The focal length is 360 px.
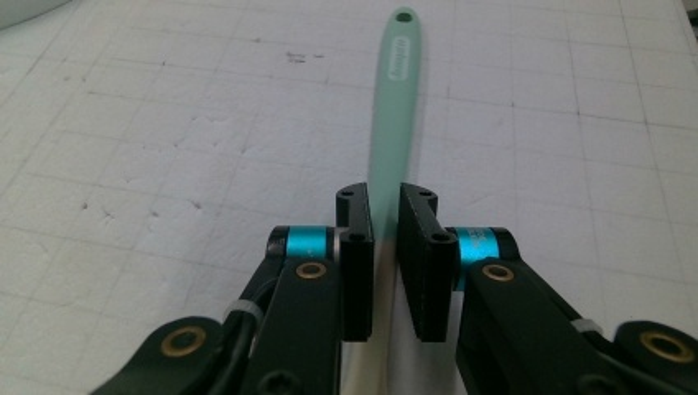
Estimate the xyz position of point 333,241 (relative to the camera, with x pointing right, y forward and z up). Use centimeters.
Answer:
(-0.3, 7.8, -1.0)

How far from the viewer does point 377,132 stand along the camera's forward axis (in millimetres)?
124

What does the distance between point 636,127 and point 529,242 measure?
0.218 feet

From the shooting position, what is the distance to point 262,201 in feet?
0.395

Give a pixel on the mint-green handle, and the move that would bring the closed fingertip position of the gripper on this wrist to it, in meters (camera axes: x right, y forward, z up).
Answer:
(394, 106), offset (0.007, 0.017, 0.041)

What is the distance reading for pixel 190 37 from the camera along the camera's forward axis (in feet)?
0.520

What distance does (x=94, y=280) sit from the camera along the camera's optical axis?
110 millimetres

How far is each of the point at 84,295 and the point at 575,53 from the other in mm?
201

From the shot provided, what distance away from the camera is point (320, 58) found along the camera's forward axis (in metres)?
0.150

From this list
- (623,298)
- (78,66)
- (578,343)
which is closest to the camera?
(578,343)

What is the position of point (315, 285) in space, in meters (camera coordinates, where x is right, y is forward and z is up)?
(-0.006, 0.064, -0.016)

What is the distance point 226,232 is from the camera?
11.6 centimetres

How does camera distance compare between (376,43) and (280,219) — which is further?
(376,43)

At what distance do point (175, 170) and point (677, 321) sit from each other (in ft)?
0.537

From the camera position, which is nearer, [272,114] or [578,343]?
[578,343]

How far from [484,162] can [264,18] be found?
0.117 metres

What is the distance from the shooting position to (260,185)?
0.404ft

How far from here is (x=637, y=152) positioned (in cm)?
12.6
